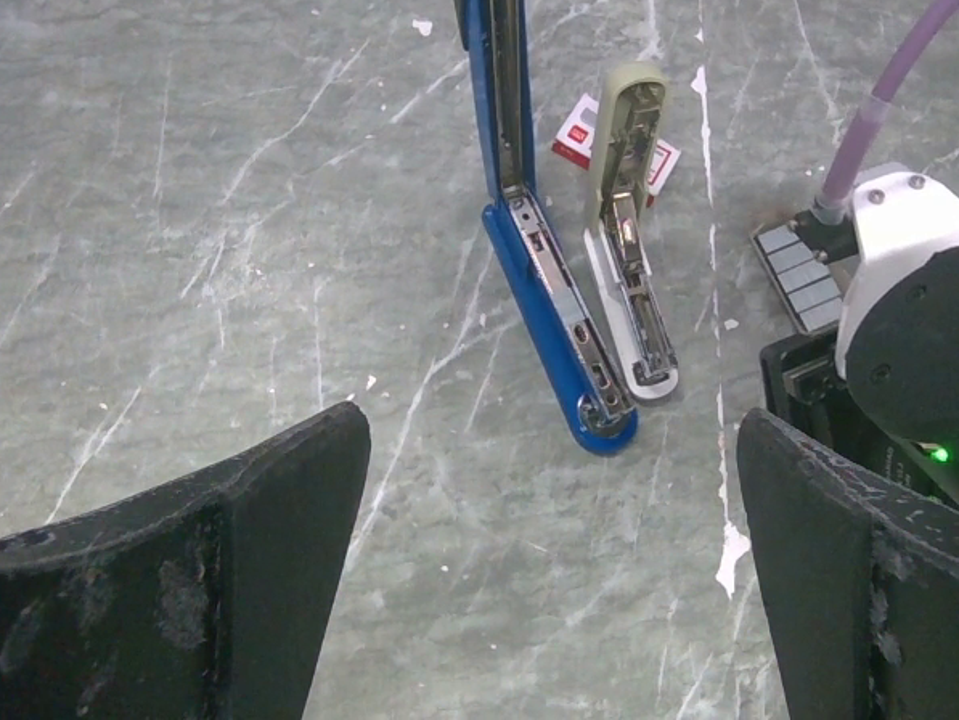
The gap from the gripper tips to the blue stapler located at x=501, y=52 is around 21.6 cm.
